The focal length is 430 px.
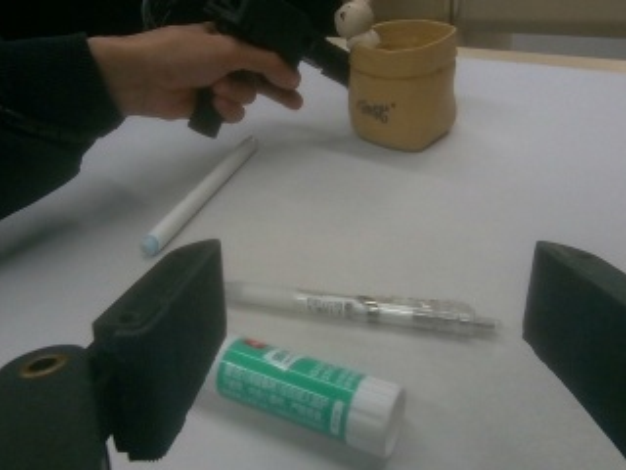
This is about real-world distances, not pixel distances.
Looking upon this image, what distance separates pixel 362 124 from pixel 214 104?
0.118 metres

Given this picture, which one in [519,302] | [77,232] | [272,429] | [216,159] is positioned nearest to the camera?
[272,429]

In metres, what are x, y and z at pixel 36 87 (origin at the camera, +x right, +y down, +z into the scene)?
(-0.172, -0.092, 0.273)

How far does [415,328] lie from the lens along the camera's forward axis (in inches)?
7.70

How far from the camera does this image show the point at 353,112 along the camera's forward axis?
1.111ft

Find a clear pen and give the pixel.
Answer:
(362,306)

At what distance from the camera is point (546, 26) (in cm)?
147.5

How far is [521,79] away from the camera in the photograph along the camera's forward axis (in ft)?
1.297

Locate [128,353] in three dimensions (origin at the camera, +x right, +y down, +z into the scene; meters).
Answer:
(-0.028, 0.018, 0.065)

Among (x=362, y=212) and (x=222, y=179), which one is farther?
(x=222, y=179)

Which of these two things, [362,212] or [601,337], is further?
[362,212]

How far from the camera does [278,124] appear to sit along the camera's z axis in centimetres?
40.8

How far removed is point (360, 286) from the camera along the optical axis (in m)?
0.224

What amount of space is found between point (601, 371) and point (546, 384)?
105 millimetres

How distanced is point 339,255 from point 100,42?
21.5 cm

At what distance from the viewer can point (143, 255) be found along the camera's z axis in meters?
0.280

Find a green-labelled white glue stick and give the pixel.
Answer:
[313,392]

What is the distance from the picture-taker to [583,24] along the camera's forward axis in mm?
1403
